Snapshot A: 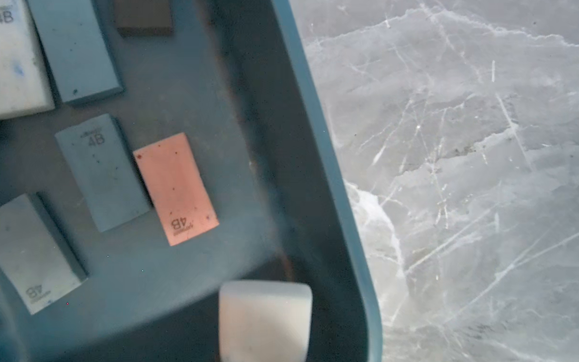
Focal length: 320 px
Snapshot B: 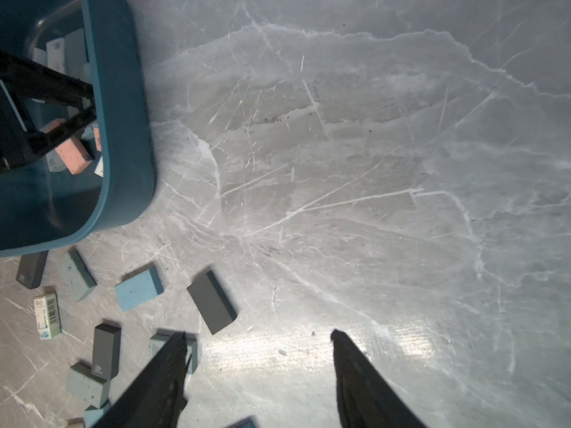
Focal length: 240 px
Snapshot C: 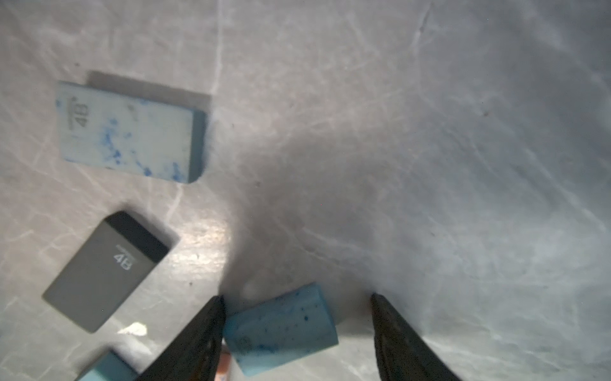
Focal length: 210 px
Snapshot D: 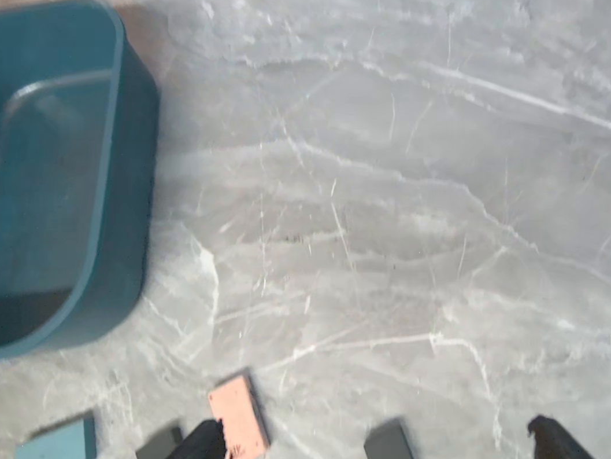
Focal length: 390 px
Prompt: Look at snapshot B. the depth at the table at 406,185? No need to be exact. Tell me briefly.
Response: 19 centimeters or so.

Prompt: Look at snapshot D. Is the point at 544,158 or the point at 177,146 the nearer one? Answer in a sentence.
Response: The point at 544,158 is nearer.

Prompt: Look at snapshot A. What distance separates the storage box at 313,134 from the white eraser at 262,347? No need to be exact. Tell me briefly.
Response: Somewhere around 6 centimeters.

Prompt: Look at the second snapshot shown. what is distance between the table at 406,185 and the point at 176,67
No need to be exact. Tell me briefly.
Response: 22 centimeters

